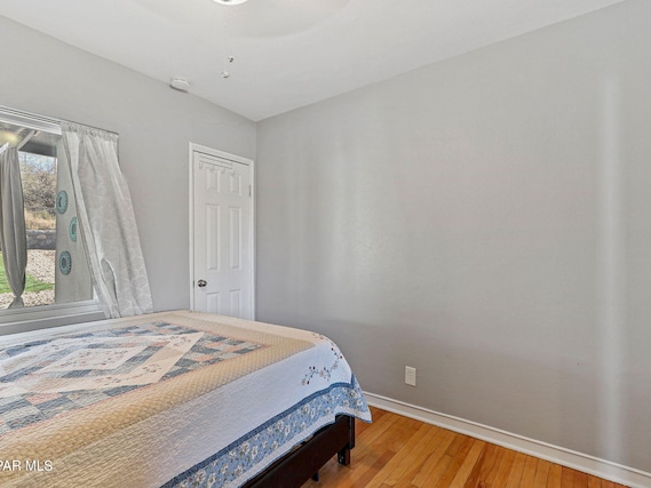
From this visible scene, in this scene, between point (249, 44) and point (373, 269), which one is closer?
point (249, 44)

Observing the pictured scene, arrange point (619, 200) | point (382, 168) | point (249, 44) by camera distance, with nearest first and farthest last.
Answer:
point (619, 200) < point (249, 44) < point (382, 168)

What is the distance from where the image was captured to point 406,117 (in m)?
2.43

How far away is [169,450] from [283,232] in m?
2.30

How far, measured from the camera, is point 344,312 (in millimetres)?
2771

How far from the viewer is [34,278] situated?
6.97 feet

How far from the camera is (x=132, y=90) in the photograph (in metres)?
2.49

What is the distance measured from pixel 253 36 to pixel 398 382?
102 inches

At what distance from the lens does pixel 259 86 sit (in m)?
2.70

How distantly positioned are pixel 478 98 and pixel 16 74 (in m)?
2.83

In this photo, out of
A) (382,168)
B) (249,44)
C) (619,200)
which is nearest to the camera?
(619,200)

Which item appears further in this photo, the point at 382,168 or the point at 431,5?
the point at 382,168

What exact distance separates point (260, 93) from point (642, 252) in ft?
9.24

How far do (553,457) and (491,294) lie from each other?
98cm

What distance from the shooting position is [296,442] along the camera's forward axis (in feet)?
4.87

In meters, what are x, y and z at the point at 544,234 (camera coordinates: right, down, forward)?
(1.30, -0.05, 1.89)

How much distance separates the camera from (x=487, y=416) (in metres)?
2.07

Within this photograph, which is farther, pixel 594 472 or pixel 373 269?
pixel 373 269

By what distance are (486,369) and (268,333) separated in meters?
1.42

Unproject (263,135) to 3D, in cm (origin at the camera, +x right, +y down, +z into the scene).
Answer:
(-62, -111, 338)

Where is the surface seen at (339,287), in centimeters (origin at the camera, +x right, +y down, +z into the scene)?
(12, 37, 280)

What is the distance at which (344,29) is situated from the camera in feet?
6.46

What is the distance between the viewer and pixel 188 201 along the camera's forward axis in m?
2.86
